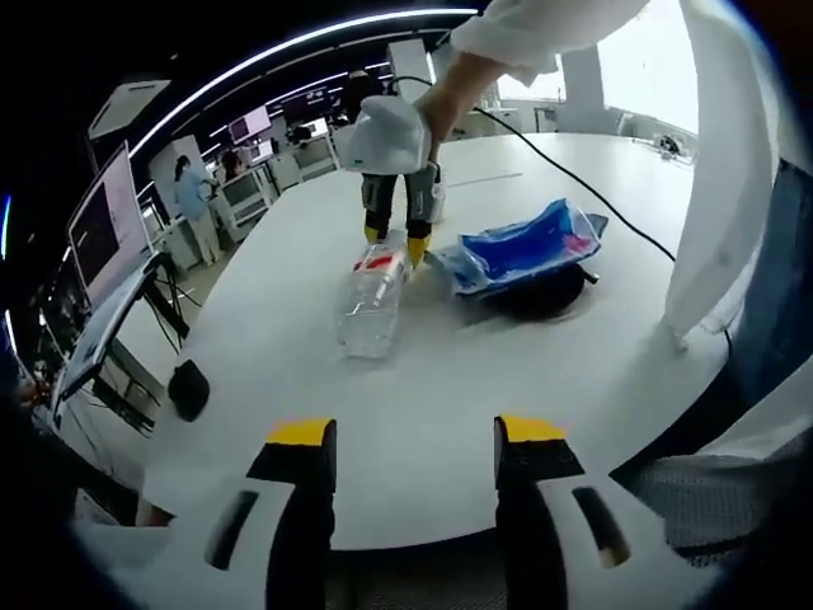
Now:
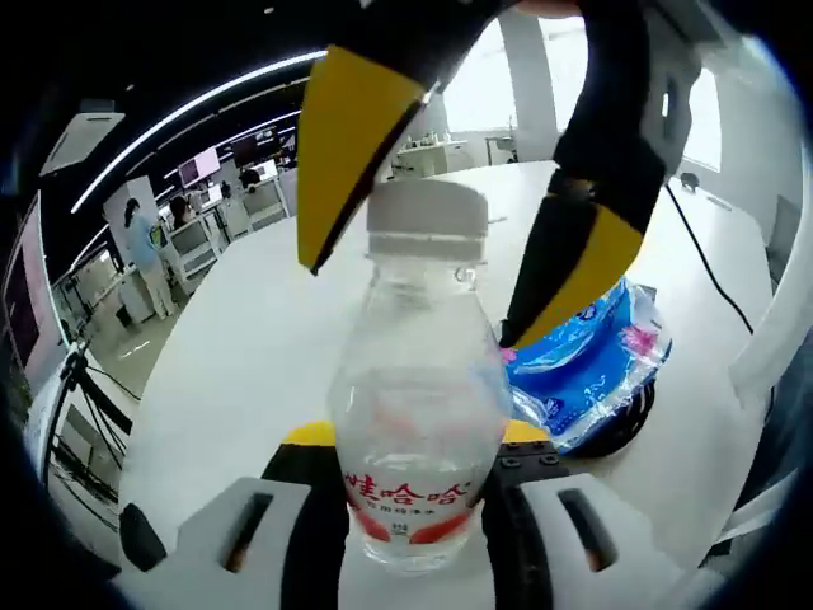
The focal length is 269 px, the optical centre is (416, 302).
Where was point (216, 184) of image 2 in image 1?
[266, 141]
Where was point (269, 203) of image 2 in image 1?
[320, 158]
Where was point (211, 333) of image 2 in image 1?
[274, 247]
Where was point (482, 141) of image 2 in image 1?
[531, 110]
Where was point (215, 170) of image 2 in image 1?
[266, 127]
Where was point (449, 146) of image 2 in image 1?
[498, 113]
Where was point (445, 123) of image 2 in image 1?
[496, 93]
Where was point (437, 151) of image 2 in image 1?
[487, 117]
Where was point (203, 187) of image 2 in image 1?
[251, 144]
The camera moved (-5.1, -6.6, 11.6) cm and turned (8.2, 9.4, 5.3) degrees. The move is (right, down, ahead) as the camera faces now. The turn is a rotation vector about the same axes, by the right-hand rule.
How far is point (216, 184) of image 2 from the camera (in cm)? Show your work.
Match in image 1: (266, 141)
Lens distortion: too large to triangulate
Depth by eye ~ 244.9 cm
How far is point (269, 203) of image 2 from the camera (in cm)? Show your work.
Match in image 1: (320, 158)
Lens distortion: too large to triangulate
Depth by eye ~ 223.3 cm
